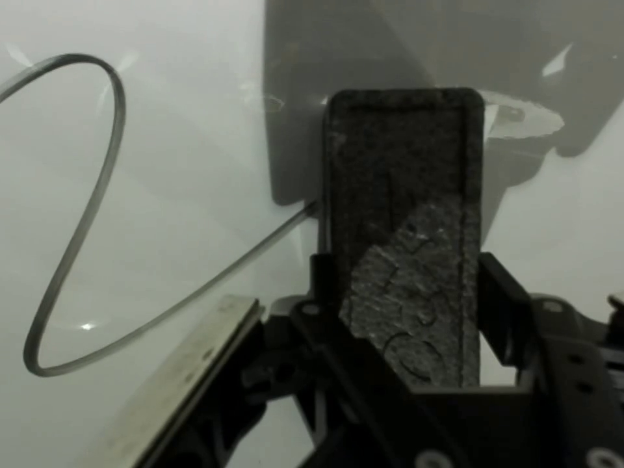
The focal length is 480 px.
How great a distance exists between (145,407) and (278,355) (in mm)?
36

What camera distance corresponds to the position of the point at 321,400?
0.103 m

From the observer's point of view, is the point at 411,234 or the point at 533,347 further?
the point at 411,234

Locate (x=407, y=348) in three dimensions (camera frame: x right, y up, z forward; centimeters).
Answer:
(3.1, -3.7, 15.5)

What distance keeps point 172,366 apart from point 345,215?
7.6 cm

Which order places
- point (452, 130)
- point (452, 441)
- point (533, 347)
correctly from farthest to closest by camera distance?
point (452, 130) → point (533, 347) → point (452, 441)

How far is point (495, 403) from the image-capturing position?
9.3 cm

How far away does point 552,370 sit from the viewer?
9.2cm

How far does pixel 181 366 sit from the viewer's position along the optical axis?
9.9 cm

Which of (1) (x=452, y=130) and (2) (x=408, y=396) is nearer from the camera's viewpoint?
(2) (x=408, y=396)

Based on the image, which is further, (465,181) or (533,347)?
(465,181)

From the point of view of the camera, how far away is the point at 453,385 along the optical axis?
154mm

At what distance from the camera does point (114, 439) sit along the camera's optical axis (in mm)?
82

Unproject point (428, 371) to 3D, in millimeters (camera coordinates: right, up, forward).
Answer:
(38, -45, 154)

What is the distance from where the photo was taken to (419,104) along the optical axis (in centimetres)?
15.1

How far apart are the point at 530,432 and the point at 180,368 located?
0.069 metres

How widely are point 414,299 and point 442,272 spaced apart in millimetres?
13

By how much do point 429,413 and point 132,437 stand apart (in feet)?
0.165

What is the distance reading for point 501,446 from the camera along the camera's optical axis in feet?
0.270

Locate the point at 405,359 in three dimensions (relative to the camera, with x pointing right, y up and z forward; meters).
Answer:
(0.030, -0.041, 0.155)

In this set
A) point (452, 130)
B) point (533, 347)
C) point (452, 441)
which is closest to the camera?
point (452, 441)

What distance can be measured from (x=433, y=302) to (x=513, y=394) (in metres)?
0.059

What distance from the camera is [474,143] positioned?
0.504 feet
